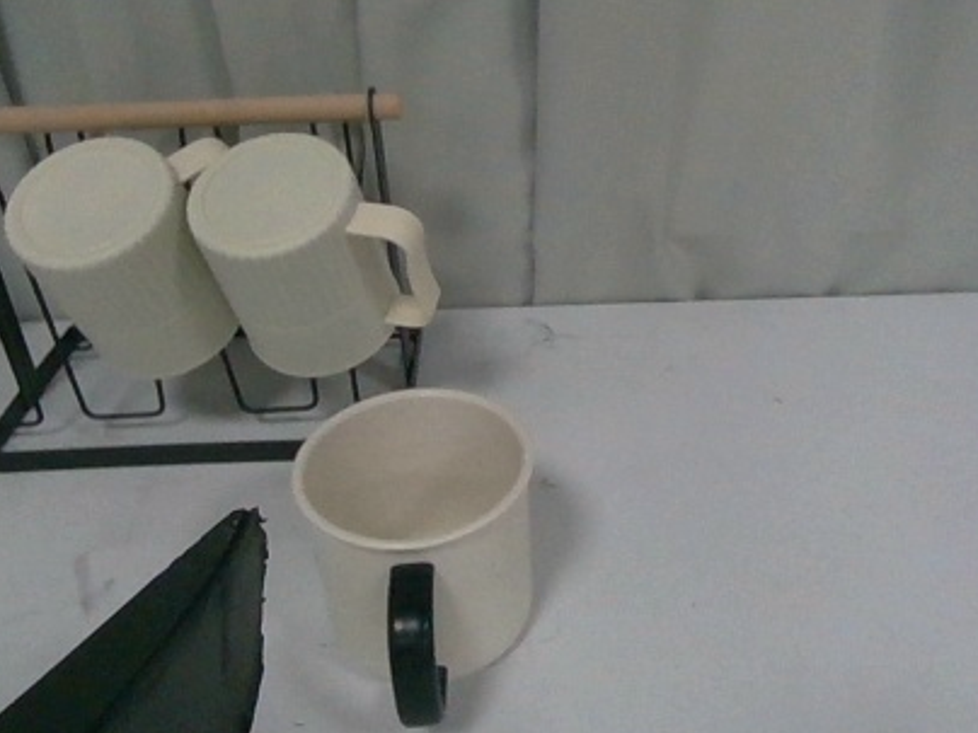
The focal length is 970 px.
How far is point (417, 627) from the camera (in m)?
0.314
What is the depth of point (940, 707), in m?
0.373
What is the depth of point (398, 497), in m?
0.438
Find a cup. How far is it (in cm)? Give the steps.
Location: (412, 480)
Endpoints: (391, 395), (468, 673)
Apparent size = √((468 − 391)² + (673 − 395)²) = 288 px
True size ≈ 11.8 cm
Depth = focal length × true size / apparent size = 970 × 11.8 / 288 = 39.7 cm
